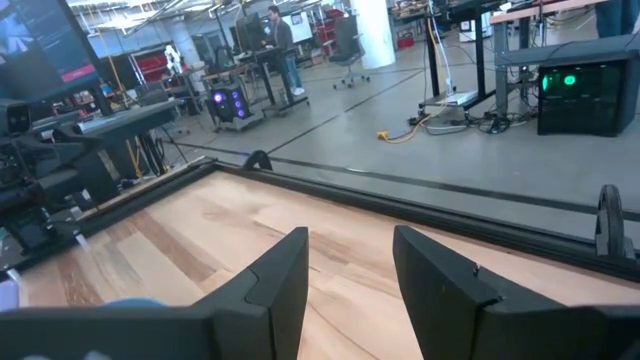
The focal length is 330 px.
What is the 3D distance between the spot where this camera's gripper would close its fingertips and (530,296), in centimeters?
5.6

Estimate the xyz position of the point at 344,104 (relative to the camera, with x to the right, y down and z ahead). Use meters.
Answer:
(0.298, -1.015, 4.227)

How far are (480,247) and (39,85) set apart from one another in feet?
3.95

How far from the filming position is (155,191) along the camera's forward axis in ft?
2.40

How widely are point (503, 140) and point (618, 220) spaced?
7.735 feet

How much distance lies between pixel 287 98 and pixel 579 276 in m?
4.64

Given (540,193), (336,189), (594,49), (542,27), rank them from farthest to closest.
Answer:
(542,27)
(594,49)
(540,193)
(336,189)

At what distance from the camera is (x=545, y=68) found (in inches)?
84.69

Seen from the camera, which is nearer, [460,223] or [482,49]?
[460,223]

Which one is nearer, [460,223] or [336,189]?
[460,223]

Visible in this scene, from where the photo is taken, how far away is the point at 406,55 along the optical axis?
5304 mm

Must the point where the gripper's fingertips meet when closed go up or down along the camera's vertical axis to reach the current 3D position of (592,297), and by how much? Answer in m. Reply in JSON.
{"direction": "down", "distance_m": 0.075}

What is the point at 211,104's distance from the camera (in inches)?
176.89

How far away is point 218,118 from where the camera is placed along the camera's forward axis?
4.68m

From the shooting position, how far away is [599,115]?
2.03m

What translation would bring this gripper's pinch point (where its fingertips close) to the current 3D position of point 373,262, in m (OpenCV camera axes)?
(0.048, 0.071, 0.256)

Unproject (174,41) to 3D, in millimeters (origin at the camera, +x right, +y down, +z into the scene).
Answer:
(-2063, -1981, 4527)

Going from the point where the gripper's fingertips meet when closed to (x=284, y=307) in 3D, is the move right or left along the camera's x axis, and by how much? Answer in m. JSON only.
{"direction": "left", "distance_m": 0.018}

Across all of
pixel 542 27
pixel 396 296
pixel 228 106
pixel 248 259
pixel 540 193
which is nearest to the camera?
pixel 396 296

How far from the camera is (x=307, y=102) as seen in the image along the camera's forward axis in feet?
15.89

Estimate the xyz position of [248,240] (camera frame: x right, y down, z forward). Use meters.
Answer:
(-0.106, 0.084, 0.474)

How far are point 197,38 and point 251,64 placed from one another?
2.726ft

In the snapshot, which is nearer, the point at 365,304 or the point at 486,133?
the point at 365,304

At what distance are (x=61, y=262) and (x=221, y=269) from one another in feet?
1.17

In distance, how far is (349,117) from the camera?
12.470 ft

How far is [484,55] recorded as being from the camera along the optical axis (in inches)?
123.45

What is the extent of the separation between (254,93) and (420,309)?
4754 millimetres
